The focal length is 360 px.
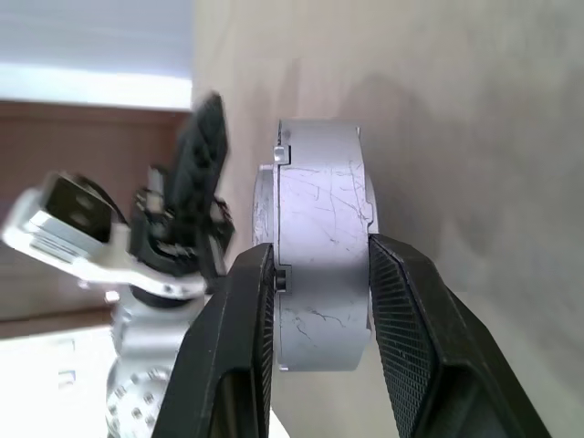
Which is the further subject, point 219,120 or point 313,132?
point 219,120

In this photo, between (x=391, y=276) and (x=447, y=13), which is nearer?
(x=391, y=276)

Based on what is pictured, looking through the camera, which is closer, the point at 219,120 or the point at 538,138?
the point at 538,138

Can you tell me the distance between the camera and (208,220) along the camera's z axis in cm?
21.6

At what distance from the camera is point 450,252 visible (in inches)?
4.65

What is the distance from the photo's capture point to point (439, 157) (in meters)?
0.12

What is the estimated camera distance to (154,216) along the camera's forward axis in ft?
0.69

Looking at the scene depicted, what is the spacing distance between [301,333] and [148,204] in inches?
6.12

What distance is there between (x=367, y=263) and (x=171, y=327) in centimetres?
19.3

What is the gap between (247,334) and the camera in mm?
62

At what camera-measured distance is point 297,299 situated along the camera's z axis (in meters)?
0.10

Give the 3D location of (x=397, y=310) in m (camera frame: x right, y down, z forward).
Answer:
(0.022, 0.019, 0.074)

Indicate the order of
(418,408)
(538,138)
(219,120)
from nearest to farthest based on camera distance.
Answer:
1. (418,408)
2. (538,138)
3. (219,120)

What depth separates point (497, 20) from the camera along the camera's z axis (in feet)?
0.31

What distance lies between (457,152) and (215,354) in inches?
3.69

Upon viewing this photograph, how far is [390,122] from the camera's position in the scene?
140 millimetres

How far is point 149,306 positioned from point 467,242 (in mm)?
199

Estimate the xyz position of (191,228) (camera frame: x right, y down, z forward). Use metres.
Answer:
(-0.057, 0.007, 0.211)

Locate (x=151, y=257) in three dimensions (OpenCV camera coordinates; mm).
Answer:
(-80, 24, 208)

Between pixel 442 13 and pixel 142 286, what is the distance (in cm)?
19.8

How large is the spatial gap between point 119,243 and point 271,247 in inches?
6.20

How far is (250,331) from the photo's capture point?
0.06 m

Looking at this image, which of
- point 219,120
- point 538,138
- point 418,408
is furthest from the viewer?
point 219,120
